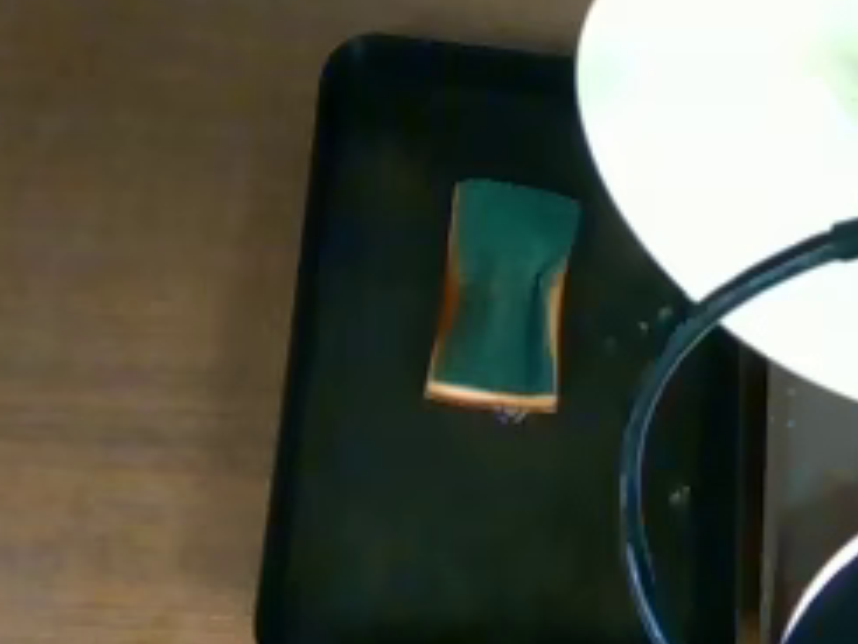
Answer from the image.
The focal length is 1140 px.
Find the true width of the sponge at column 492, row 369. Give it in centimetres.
Around 5.0cm, I'd say.
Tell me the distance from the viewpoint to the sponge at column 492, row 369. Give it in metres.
Looks like 0.482m.
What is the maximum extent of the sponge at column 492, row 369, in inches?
About 3.9in, I think.
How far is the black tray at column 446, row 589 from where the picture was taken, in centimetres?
It's 47.6cm away.
